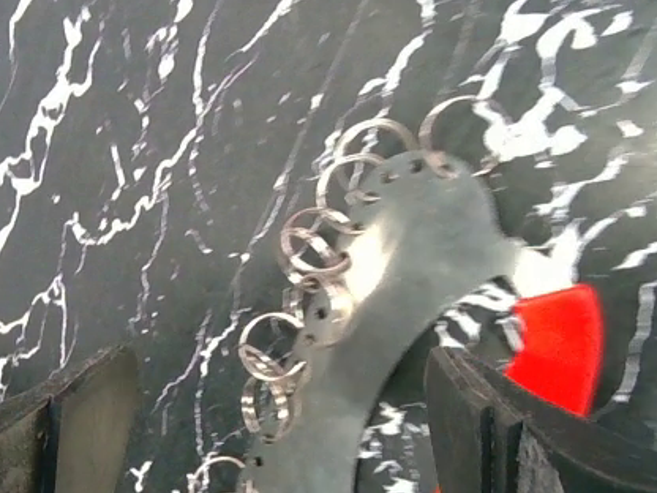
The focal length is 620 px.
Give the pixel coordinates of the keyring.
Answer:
(392, 305)

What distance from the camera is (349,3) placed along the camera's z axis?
0.20 m

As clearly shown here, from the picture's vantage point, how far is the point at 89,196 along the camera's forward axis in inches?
10.26

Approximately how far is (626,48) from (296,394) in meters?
0.14

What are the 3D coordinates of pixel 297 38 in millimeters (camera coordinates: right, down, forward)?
(-10, -68, 208)

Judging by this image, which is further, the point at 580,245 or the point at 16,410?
the point at 580,245

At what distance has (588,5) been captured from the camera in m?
0.17

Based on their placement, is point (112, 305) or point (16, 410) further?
point (112, 305)

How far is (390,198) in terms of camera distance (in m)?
0.19

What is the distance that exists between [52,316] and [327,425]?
0.14 metres

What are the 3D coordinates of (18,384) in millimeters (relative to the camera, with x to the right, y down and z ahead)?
(-149, 66, 289)

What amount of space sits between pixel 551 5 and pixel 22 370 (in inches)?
10.46

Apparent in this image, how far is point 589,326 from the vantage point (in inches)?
6.29

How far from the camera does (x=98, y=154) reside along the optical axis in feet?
0.84

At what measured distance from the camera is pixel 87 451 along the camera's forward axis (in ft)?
0.36

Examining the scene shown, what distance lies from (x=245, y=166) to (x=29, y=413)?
5.43 inches

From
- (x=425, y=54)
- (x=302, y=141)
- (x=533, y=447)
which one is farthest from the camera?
(x=302, y=141)

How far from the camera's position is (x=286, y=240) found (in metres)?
0.21
